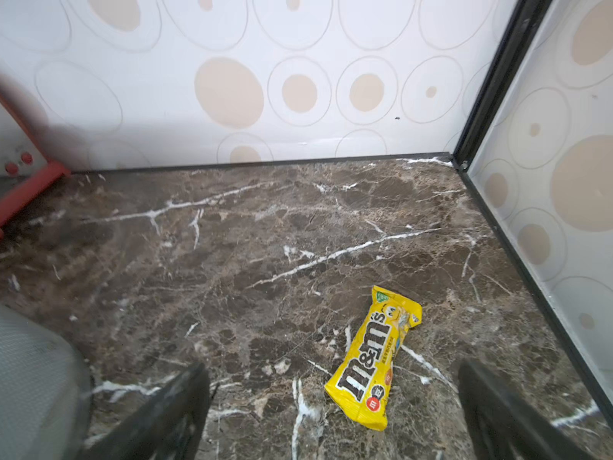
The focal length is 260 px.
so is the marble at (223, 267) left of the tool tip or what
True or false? true
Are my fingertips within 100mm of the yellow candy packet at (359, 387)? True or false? false
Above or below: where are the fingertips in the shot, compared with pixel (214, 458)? above
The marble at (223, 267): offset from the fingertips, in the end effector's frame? 144mm left, 102mm down and 212mm forward
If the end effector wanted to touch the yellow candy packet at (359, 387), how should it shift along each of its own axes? 22mm right, 139mm down and 88mm forward
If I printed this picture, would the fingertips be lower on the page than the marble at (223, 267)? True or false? true
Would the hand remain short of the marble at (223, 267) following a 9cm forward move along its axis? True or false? true
